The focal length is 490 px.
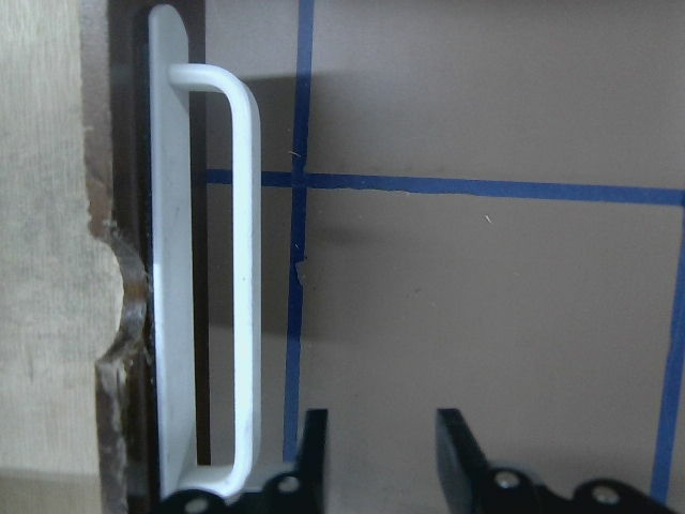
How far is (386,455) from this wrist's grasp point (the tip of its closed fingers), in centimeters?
18.9

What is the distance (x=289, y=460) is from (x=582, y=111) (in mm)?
295

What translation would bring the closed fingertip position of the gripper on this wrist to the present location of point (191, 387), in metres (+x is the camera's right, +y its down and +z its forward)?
(-0.075, -0.006, 0.041)

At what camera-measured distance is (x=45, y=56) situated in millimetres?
217

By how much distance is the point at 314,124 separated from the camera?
321 mm

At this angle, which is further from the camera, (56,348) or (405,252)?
(405,252)

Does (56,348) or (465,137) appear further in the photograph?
(465,137)

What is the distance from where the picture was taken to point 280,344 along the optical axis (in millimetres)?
338

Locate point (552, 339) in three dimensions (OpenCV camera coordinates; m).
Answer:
(0.126, 0.053, 0.307)

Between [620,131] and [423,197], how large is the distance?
120mm

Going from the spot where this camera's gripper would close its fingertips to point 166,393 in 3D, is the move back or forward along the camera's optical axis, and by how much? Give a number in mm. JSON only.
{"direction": "forward", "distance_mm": 21}

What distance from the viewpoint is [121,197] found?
15.6 cm

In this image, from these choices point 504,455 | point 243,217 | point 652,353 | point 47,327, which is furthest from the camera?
point 504,455

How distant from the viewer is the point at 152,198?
171 millimetres

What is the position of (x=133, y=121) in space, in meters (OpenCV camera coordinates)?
(-0.069, -0.043, 0.159)

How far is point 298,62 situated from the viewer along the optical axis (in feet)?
1.046

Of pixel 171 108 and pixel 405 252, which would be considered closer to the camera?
pixel 171 108

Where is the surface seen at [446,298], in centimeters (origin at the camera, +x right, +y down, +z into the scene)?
(6.3, 2.8, 31.6)

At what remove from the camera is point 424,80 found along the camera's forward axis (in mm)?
306

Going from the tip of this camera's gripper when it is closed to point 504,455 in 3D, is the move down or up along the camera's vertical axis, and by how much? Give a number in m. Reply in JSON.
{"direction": "down", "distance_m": 0.070}

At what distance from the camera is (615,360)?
0.301 m

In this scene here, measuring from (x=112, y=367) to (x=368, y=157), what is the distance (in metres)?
0.205

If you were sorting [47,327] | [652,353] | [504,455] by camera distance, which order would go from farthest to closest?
[504,455] > [652,353] > [47,327]

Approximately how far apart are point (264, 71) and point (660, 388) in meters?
0.317

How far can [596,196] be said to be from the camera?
0.295 m

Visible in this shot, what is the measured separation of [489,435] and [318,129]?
0.743ft

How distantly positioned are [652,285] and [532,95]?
0.134 meters
